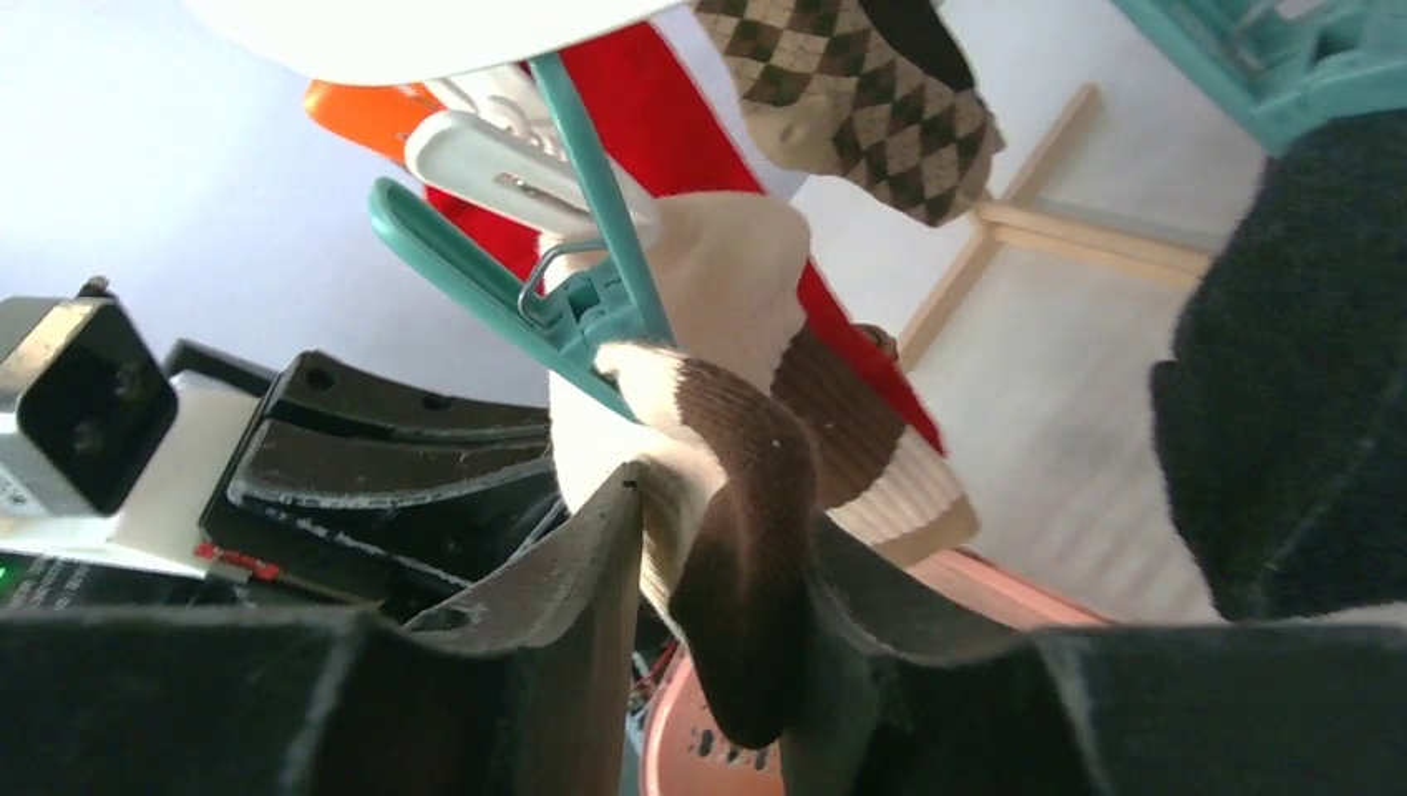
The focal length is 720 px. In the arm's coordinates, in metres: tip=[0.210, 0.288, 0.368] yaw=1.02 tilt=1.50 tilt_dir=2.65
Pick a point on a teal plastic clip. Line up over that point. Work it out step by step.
Teal plastic clip: pixel (603, 307)
Spot straight below the gripper: (701, 479)
Gap right in the picture ≈ 0.016 m, after correcting for the viewing angle (in raw pixels, the point is left of the landing spot)
Gap up in the picture ≈ 0.011 m
Picture right, in the arm's axes = (cos(yaw), sin(yaw)) = (cos(1.02), sin(1.02)) = (0.523, 0.852)
Picture up, in the arm's axes = (-sin(yaw), cos(yaw)) = (-0.852, 0.523)
Move = gap right × picture right + gap up × picture up = 0.016 × (0.523, 0.852) + 0.011 × (-0.852, 0.523) = (-0.001, 0.019) m
Target = tip + move = (0.210, 0.288) + (-0.001, 0.019) = (0.209, 0.307) m
Distance to move = √((-0.001)² + 0.019²) = 0.019 m
Already lined up (within 0.02 m)? 0.019 < 0.02, so yes
